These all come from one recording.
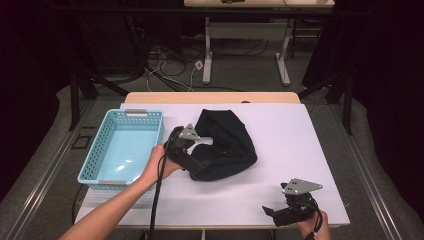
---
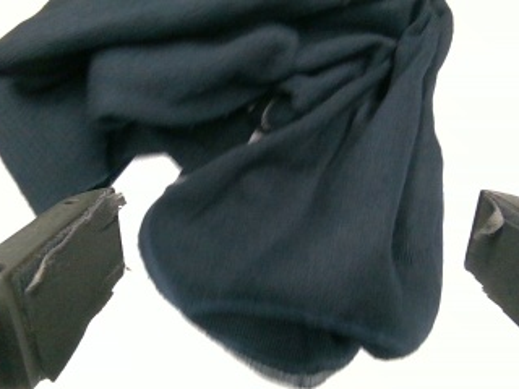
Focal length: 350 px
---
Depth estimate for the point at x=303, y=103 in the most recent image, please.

20.0 centimeters

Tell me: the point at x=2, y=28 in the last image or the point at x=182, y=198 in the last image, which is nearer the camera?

The point at x=182, y=198 in the last image

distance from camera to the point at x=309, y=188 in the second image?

16.5 centimeters

